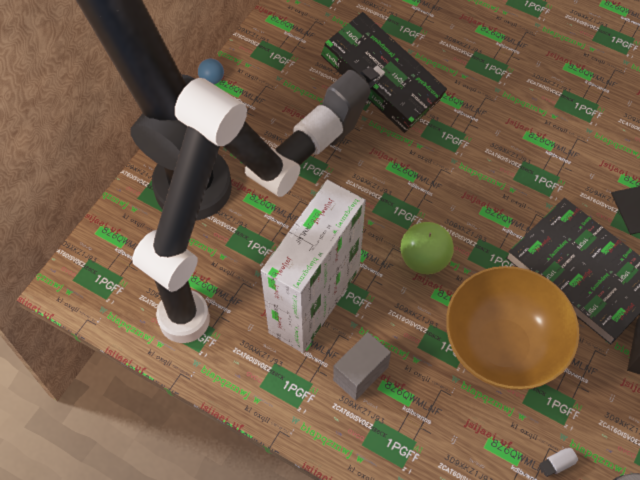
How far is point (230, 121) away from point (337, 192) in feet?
0.716

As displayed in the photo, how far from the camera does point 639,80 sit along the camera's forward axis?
1.521 m

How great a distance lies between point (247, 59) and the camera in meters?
1.541

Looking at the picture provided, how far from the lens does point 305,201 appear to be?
1.409m

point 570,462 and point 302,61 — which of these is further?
point 302,61

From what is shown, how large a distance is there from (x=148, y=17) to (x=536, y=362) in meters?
0.698

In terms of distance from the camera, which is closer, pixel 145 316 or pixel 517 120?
pixel 145 316

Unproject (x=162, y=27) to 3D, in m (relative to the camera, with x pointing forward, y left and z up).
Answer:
(1.570, 0.272, 0.367)

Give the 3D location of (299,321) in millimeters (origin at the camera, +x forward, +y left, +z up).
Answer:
(1193, 27, -107)

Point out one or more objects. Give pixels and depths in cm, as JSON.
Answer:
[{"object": "box", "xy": [313, 265], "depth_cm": 112.8}]

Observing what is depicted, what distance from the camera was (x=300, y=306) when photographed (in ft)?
3.765

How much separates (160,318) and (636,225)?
0.726 metres

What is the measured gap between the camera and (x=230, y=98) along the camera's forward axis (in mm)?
1009

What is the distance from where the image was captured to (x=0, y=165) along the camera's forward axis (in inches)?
52.57

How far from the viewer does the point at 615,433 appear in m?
1.235

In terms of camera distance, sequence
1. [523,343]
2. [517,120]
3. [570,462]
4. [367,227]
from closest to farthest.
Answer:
[570,462] → [523,343] → [367,227] → [517,120]

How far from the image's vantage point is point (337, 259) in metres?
1.196

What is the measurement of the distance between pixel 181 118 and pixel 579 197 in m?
0.685
